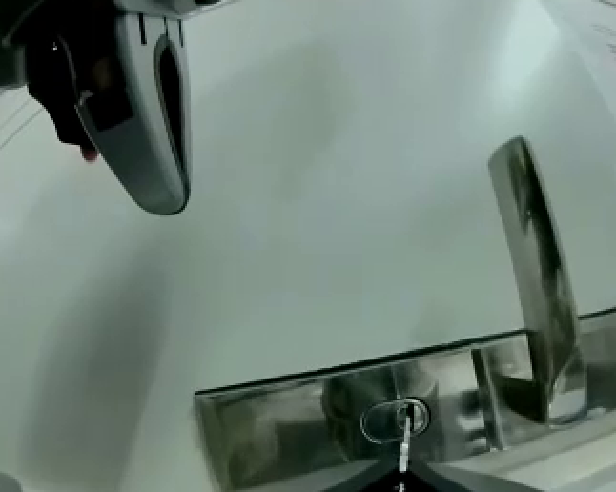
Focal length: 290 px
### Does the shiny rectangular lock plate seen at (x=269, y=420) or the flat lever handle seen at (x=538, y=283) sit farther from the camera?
the shiny rectangular lock plate

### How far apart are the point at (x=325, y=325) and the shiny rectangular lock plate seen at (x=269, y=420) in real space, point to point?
6.6 cm

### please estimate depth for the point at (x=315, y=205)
20.3 cm

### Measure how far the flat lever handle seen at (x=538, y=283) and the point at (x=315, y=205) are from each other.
14.7 cm

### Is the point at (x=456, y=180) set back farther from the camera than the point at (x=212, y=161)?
no

